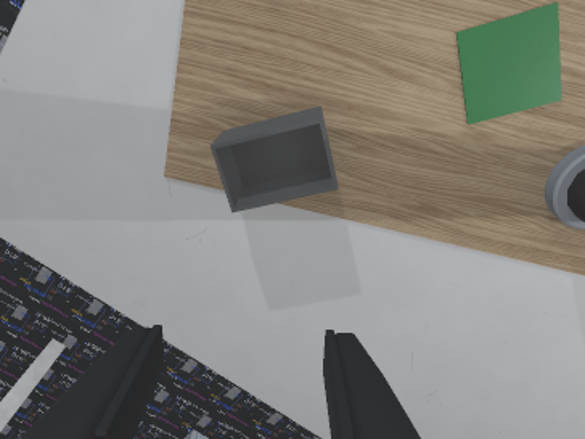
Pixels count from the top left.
Is the robot's tool lined up with point (217,176), allowing 3.4 cm of error? Write 1 for yes and 0 for no.
0
Say how far the tool tip is from the tile @ (511,63).
The straight-line distance between the gripper tips and the tile @ (511,63) is 41.0 cm.
Measure the gap from the fingertips to the bin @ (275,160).
The bin sits 35.3 cm from the gripper's fingertips.
